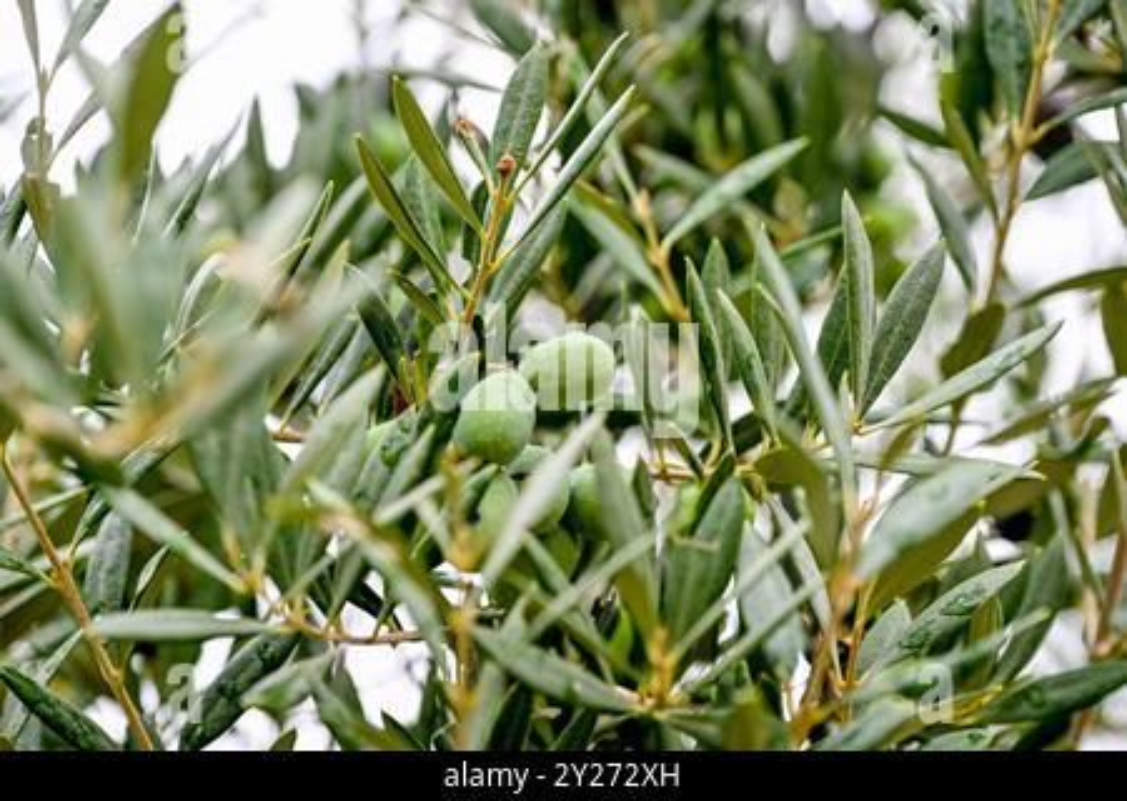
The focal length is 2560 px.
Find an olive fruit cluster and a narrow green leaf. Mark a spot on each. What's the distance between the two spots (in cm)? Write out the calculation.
Olive fruit cluster: at (517, 421), depth ≈ 57.1 cm
Narrow green leaf: at (807, 359), depth ≈ 54.5 cm
Difference across the image ≈ 6.4 cm
Depth difference = 57.1 - 54.5 = 2.6 cm
Straight-line distance = sqrt(difference across the image^2 + depth difference^2) = sqrt(6.4^2 + 2.6^2) = 6.9 cm
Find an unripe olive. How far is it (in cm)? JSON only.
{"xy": [497, 419], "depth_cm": 56.8}
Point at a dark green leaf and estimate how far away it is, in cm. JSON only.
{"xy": [902, 321], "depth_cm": 62.5}
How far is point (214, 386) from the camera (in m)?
0.450
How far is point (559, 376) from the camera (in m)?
0.616
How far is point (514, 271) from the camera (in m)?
0.633
